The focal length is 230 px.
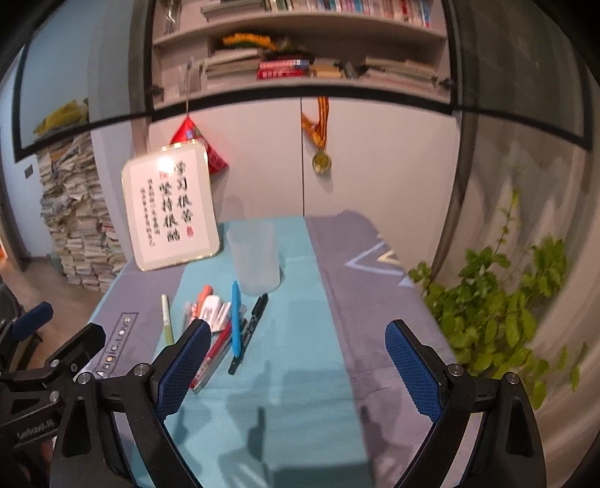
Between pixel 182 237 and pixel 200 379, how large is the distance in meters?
0.288

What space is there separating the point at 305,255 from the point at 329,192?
348mm

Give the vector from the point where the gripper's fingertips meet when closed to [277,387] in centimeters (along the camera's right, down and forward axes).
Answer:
(-2.4, 11.0, 9.7)

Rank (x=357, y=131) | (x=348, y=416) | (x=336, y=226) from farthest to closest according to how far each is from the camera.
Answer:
1. (x=357, y=131)
2. (x=336, y=226)
3. (x=348, y=416)

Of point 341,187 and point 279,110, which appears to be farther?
point 341,187

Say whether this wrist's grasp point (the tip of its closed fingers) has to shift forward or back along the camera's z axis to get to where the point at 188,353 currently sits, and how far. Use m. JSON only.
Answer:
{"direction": "back", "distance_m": 0.045}

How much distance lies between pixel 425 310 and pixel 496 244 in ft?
1.644

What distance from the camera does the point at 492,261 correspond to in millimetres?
391

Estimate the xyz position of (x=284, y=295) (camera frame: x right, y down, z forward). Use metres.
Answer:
(-0.022, 0.061, 0.354)

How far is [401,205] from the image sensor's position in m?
0.722

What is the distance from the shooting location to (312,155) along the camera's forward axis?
64.5 cm

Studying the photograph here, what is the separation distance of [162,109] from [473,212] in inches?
45.52

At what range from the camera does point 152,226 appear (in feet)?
1.302

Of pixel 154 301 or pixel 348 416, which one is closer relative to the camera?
pixel 348 416

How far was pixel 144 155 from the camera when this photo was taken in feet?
1.211

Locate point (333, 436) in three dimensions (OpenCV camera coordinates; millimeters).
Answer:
(34, 178, 175)

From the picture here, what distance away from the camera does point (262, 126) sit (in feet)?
1.955

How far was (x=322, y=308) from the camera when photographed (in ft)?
1.085

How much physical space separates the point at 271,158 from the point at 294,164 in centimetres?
7.1

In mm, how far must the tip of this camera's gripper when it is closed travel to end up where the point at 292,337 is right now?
173

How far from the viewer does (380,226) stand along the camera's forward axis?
772 mm

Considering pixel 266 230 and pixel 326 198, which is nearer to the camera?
pixel 266 230

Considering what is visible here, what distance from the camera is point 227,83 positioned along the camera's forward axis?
0.559 metres

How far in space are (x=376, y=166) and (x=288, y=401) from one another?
2.194 feet

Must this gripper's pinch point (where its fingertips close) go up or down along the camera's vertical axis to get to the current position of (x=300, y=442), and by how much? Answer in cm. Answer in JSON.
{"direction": "down", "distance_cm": 14.5}

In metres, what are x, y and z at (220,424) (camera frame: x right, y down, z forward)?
(-0.081, 0.176, 0.184)

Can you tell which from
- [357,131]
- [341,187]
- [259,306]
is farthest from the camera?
[341,187]
